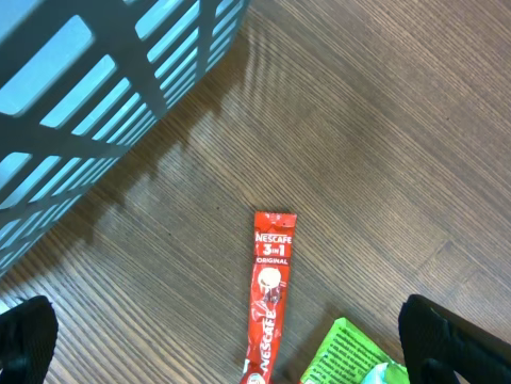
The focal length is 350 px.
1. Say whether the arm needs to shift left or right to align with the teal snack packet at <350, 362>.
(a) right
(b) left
(a) right
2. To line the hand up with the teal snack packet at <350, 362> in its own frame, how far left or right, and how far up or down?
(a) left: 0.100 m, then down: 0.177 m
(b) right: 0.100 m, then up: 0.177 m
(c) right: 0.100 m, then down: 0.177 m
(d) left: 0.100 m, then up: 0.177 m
(c) right: 0.100 m, then down: 0.177 m
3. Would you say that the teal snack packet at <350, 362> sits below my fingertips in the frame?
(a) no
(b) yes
(b) yes
